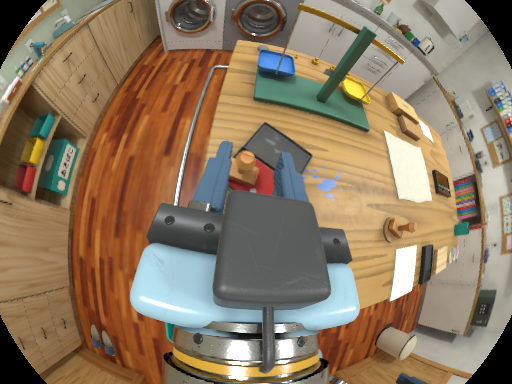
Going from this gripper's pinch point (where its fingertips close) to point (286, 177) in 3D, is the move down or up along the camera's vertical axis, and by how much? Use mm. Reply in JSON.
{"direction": "down", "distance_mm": 20}

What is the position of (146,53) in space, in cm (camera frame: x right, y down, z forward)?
(-120.6, -152.6, 116.4)

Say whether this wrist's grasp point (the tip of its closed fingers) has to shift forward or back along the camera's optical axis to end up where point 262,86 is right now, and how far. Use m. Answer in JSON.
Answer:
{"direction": "forward", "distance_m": 0.155}

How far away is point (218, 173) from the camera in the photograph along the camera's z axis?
0.108 m

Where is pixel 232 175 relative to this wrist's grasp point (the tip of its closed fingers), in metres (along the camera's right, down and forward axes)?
(-0.032, 0.007, 0.083)

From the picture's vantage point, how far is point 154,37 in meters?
1.128

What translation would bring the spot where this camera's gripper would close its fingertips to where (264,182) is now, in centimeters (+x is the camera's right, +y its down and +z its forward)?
(1.5, 1.6, 11.0)

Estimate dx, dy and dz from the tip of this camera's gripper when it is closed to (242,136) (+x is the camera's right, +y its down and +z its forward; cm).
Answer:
(-2.2, -6.8, 13.7)

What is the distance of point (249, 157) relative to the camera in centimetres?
19.8

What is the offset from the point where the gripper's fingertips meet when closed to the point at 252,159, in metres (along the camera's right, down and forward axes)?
(-0.003, -0.008, 0.043)

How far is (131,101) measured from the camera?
101.5 cm

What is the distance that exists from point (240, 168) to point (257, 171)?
49 millimetres

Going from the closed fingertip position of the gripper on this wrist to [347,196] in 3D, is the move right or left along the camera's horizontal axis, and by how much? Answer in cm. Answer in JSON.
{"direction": "right", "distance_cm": 18.1}

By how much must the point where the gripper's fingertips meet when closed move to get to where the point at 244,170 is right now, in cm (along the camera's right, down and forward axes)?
(-1.4, 0.2, 6.8)

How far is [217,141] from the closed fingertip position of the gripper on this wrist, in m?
0.154

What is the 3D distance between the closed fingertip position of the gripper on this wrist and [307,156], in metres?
0.180

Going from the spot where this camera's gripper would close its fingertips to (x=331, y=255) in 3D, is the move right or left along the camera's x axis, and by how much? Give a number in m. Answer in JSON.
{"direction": "right", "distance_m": 0.036}

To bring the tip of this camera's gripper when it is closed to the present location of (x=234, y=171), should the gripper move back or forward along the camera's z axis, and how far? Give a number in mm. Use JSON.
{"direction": "forward", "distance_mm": 85}

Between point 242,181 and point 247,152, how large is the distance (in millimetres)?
56
